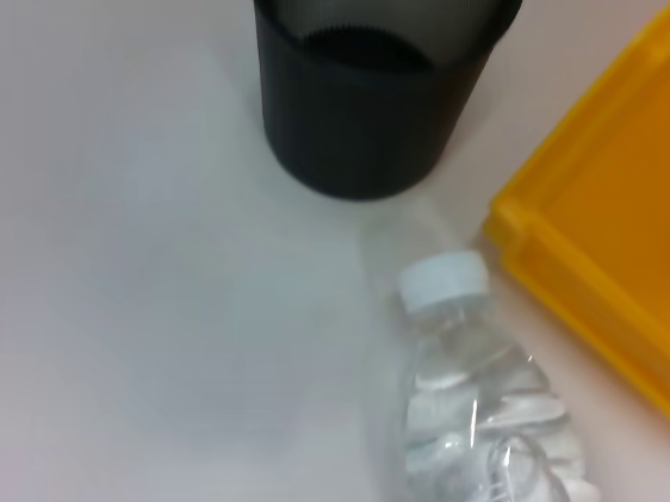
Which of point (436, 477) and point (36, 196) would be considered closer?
point (436, 477)

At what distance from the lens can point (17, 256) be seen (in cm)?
28.5

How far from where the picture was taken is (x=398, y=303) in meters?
0.29

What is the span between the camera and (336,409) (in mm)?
274

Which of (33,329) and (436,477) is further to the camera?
(33,329)

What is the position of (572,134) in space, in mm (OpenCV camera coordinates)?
(85, -42, 257)

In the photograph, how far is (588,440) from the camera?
0.28 m

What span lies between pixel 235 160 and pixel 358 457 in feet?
0.42

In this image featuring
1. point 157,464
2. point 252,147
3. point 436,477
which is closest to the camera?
point 436,477

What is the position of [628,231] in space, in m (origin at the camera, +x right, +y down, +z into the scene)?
(0.124, -0.008, 0.303)

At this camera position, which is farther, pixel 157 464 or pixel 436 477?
pixel 157 464

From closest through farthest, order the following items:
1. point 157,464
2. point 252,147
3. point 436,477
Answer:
point 436,477 → point 157,464 → point 252,147

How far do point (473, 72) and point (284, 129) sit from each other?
0.07 meters

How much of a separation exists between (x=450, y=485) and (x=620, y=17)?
0.23 meters

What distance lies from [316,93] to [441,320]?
9.5cm

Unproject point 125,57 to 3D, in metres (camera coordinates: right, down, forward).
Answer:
(-0.089, -0.082, 0.313)

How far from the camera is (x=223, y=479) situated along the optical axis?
0.26 m

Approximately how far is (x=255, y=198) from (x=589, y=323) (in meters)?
0.14

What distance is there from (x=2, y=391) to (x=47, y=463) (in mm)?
31

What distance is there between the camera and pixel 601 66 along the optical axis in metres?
0.33

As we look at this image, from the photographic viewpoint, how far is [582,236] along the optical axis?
0.30 meters

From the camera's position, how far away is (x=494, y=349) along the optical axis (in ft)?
0.82

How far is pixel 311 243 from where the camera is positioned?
293 millimetres
